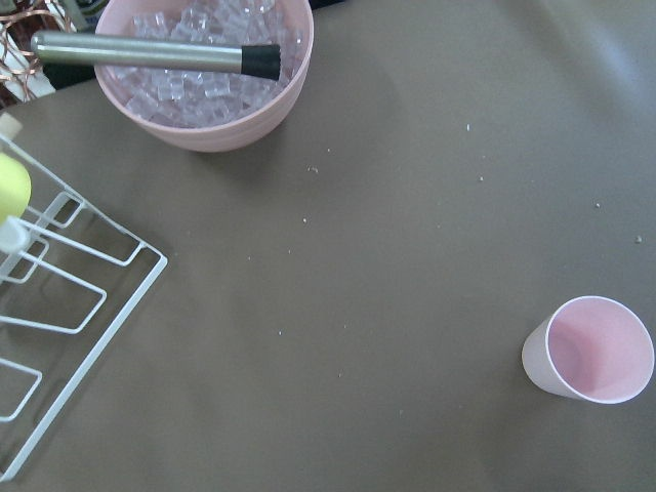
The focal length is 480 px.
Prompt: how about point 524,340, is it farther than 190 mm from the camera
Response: yes

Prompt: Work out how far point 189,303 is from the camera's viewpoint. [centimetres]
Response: It's about 44.4 cm away.

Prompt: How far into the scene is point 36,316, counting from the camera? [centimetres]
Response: Maybe 44.5 cm.

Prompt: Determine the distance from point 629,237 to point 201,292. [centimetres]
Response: Straight line: 40.8 cm.

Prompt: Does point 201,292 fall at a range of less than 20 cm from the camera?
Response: no

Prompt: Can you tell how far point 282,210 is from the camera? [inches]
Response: Point 282,210 sits about 18.6 in away.

